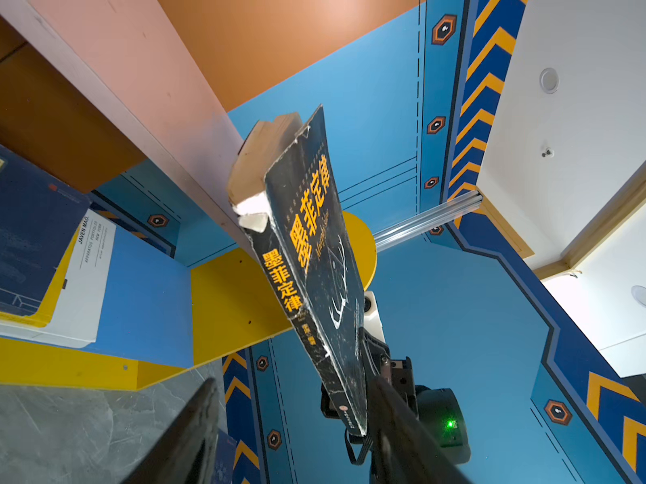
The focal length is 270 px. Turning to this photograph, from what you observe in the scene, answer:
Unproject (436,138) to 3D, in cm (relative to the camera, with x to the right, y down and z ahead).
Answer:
(26.9, -23.5, 68.6)

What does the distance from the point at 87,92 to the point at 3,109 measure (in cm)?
44.3

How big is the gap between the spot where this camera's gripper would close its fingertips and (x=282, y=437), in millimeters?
822

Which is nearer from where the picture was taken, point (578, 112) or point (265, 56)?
point (265, 56)

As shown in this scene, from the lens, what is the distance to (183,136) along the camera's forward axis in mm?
191

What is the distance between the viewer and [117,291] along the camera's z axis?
1.277ft

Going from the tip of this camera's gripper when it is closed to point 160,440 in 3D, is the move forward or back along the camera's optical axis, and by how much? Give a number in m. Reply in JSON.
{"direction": "back", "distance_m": 0.032}

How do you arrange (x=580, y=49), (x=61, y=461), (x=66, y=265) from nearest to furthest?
(x=66, y=265), (x=61, y=461), (x=580, y=49)

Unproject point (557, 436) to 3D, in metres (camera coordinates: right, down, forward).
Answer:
(0.496, 0.388, 0.644)

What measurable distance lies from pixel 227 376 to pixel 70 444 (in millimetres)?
526

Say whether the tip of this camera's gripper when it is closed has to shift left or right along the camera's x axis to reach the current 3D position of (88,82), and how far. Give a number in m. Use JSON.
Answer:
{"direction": "left", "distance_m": 0.102}

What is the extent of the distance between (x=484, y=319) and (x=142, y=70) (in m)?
0.87

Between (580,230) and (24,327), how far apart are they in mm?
2678

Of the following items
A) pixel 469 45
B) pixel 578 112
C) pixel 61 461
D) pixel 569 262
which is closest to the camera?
pixel 61 461

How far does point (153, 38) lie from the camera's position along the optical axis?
207 millimetres

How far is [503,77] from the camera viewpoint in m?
0.61

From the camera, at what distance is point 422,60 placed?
0.52 meters

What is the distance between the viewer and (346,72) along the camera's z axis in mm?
491

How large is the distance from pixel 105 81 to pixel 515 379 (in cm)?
89.3

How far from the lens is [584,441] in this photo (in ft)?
2.07

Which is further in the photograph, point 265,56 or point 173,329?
point 173,329

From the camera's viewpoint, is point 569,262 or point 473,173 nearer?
point 473,173

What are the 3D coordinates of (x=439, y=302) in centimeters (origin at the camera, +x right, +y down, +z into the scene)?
(33.1, 16.3, 82.9)

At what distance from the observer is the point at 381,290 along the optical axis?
892mm

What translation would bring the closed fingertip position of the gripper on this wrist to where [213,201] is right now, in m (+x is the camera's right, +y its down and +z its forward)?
(-0.075, -0.079, 0.108)

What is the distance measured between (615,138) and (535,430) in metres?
1.70

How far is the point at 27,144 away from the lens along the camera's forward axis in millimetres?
395
